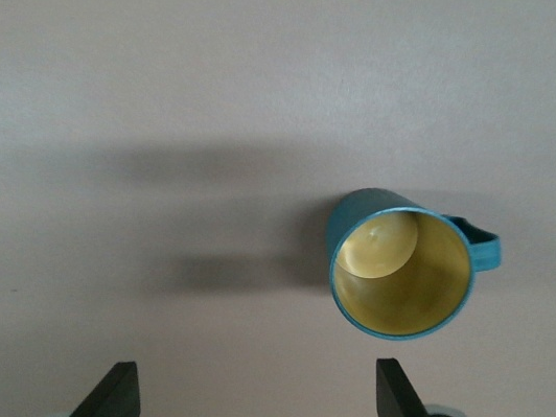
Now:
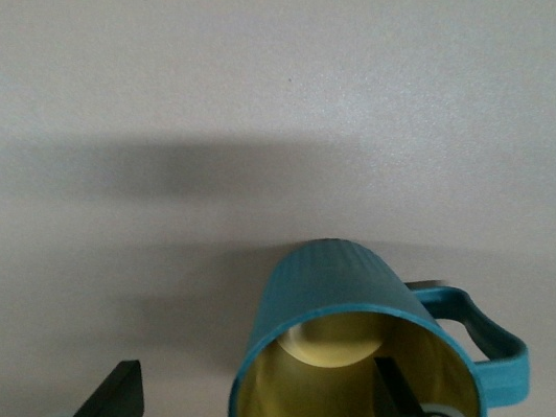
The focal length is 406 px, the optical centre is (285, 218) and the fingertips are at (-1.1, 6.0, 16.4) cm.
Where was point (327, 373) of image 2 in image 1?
[378, 282]
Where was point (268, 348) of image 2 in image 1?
[337, 268]
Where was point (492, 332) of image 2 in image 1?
[478, 232]
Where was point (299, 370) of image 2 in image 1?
[360, 283]
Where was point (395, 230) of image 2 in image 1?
[414, 180]
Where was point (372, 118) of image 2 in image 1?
[397, 105]
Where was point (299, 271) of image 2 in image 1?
[343, 211]
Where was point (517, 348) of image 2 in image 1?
[494, 237]
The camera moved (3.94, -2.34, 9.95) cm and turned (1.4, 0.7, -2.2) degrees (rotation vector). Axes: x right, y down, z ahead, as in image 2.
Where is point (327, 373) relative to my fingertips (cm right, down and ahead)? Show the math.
In image 1: (378, 282)
Lens distortion: small
Corrected for the turn = (378, 282) rotated by (-1.4, -0.7, 2.2) degrees = (370, 295)
Disparity in y = 295 - 373 = -78 px
Pixels from centre = 295 - 218 = 77 px
Depth = (focal length × move down - pixels from centre × move ahead) / disparity = (406 × (-2.34) - 77 × 9.95) / (-78) = (-950.04 - 766.15) / (-78) = -1716.19 / (-78) = 22.0 cm
Right of the camera = (x - centre x) × depth / focal length = (327 - 285) × 22.0 / 406 = 2.3 cm
Down from the camera = (y - centre y) × depth / focal length = (373 - 218) × 22.0 / 406 = 8.4 cm
Offset = (right, down, depth) - fingertips = (2.3, 8.4, 22.0) - (-1.1, 6.0, 16.4) = (3.4, 2.4, 5.6) cm
Would closing now pinch that exact spot? no
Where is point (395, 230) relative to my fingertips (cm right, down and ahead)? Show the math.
In image 1: (414, 180)
Lens distortion: small
Corrected for the turn = (414, 180) rotated by (-1.4, -0.7, 2.2) degrees = (409, 195)
Disparity in y = 195 - 230 = -35 px
Pixels from centre = 195 - 218 = -23 px
Depth = (focal length × move down - pixels from centre × move ahead) / disparity = (406 × (-2.34) - (-23) × 9.95) / (-35) = (-950.04 - (-228.85)) / (-35) = -721.19 / (-35) = 20.6 cm
Right of the camera = (x - centre x) × depth / focal length = (395 - 285) × 20.6 / 406 = 5.6 cm
Down from the camera = (y - centre y) × depth / focal length = (230 - 218) × 20.6 / 406 = 0.6 cm
Offset = (right, down, depth) - fingertips = (5.6, 0.6, 20.6) - (-1.1, 6.0, 16.4) = (6.7, -5.4, 4.2) cm
Would closing now pinch that exact spot? no
